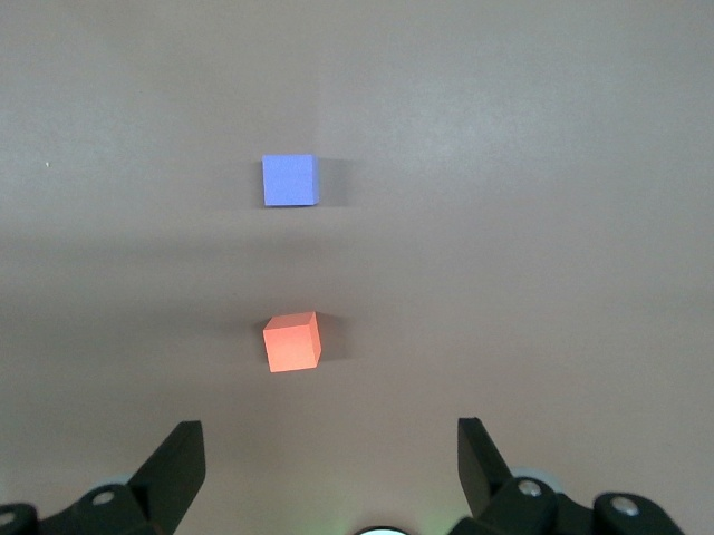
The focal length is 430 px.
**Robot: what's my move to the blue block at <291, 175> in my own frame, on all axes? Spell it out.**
Sixty-eight millimetres left / one hundred thirty millimetres up / three hundred seventy-four millimetres forward.

